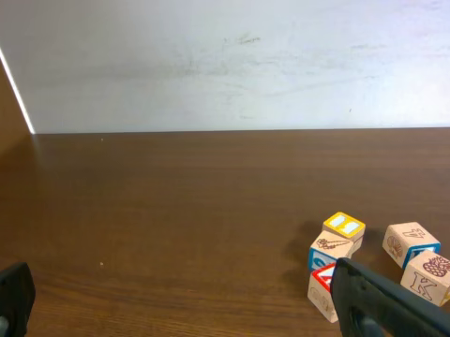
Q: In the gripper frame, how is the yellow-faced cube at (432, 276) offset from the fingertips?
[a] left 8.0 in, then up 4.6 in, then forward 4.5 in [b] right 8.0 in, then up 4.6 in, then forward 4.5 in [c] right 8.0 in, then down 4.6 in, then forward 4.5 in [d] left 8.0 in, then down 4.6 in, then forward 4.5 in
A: [c]
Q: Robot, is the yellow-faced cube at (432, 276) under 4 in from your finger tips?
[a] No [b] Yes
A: [a]
